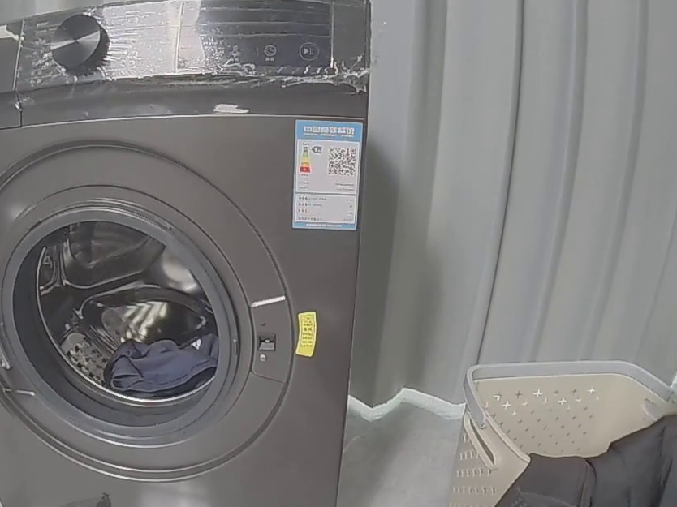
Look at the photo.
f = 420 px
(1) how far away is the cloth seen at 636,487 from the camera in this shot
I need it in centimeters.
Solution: It's roughly 42.9 cm from the lens.
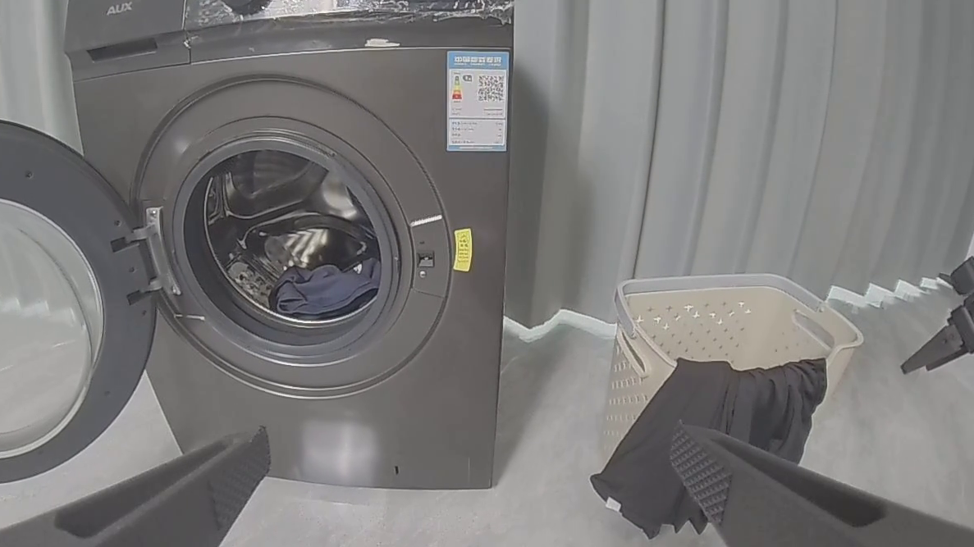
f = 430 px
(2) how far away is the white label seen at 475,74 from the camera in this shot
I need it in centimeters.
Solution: It's roughly 45.0 cm from the lens.
